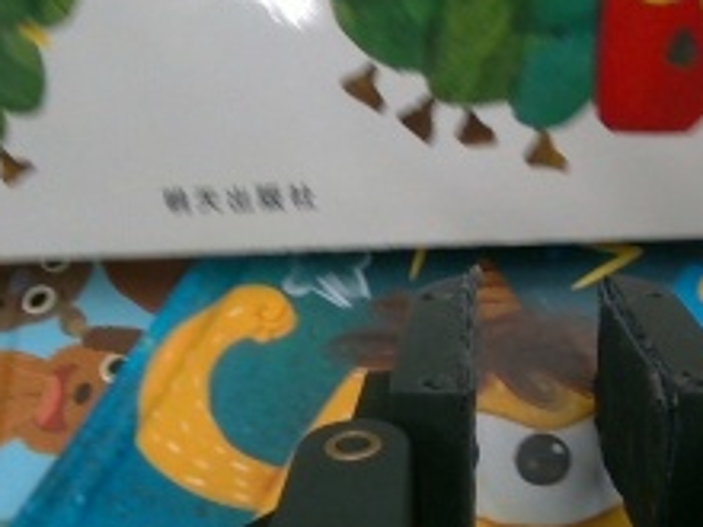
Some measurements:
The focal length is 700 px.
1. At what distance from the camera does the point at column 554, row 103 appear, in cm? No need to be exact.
11 centimeters from the camera.
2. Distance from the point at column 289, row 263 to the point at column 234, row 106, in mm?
Straight line: 30 millimeters.
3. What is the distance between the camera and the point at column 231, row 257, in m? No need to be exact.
Looks like 0.14 meters.
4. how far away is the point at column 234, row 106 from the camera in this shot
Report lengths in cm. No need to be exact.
About 12 centimeters.
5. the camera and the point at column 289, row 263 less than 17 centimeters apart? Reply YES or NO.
YES
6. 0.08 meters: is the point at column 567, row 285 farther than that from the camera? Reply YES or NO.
YES
